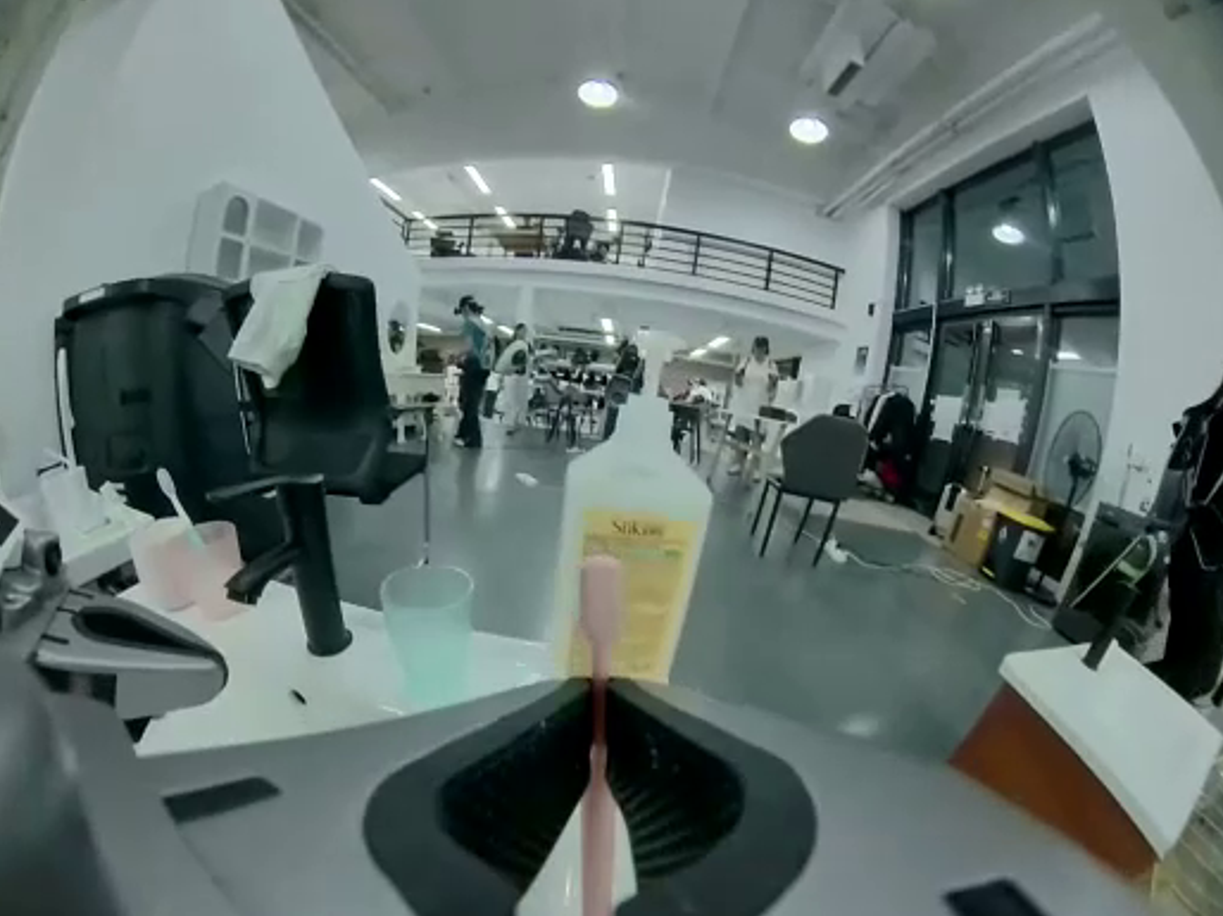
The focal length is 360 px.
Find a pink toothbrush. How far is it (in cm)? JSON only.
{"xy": [600, 738], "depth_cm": 10.2}
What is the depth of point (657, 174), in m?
4.489
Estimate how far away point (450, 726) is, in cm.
7.0
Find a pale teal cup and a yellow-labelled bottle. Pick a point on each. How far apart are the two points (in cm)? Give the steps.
Pale teal cup: pixel (427, 626), depth ≈ 25.5 cm
Yellow-labelled bottle: pixel (636, 550), depth ≈ 22.2 cm
Offset in the image plane ≈ 17.1 cm
Depth offset = 25.5 - 22.2 = 3.3 cm
Straight-line distance = sqrt(offset in the image plane^2 + depth offset^2) = sqrt(17.1^2 + 3.3^2) = 17.4 cm
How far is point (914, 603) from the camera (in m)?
1.630
